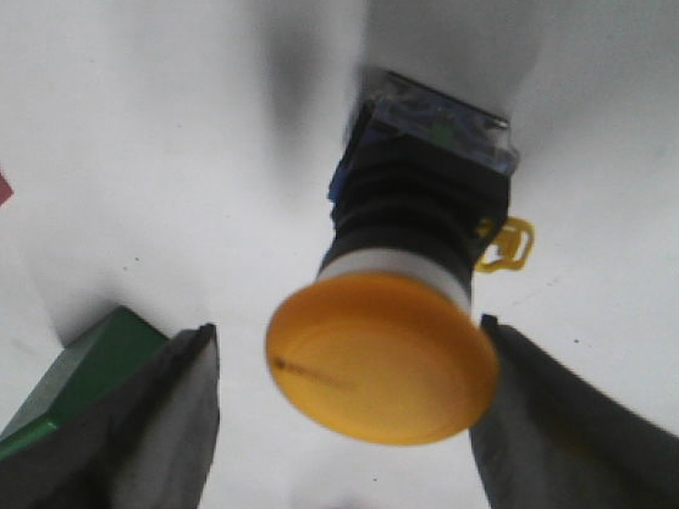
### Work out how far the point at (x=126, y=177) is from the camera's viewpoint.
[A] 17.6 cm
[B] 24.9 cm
[A] 17.6 cm

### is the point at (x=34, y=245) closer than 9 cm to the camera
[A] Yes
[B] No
[B] No

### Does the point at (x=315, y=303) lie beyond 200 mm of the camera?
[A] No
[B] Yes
[A] No

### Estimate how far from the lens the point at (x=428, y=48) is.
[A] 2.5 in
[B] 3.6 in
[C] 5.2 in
[C] 5.2 in

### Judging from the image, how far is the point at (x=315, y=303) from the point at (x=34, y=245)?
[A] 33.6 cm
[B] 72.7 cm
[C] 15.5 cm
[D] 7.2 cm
[C] 15.5 cm

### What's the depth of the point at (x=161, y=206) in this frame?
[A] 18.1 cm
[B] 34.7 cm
[A] 18.1 cm

